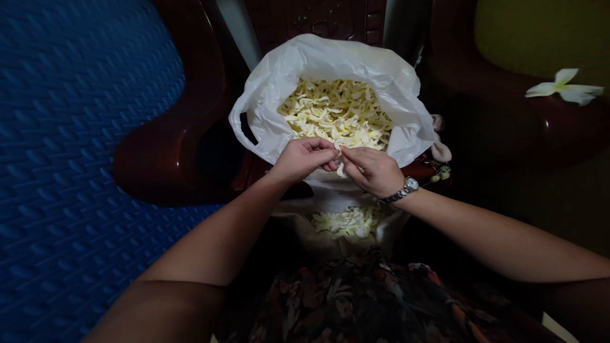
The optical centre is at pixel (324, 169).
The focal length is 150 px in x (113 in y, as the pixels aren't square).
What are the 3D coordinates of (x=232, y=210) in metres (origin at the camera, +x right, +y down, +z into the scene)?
(-0.132, 0.077, 0.216)

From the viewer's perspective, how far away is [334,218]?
521mm

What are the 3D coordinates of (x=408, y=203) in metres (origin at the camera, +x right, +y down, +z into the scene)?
(0.127, 0.066, 0.227)

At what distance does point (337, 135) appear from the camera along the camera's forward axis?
1.581 feet

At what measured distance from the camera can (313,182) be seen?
0.400 metres

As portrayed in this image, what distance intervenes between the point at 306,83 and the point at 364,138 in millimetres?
258

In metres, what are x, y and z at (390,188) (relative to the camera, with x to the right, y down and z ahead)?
(0.097, 0.037, 0.220)

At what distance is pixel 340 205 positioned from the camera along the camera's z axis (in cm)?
46.6

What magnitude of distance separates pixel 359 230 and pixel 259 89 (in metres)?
0.584

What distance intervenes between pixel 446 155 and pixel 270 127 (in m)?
0.474

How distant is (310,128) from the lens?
461 millimetres

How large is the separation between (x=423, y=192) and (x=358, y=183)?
100 millimetres

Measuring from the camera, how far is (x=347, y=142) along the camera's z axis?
1.465 ft

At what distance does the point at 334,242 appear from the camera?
0.467 meters

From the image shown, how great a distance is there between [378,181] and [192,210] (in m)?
0.495

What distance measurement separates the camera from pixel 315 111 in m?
0.478

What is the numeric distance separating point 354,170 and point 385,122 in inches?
14.45

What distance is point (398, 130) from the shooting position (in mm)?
407
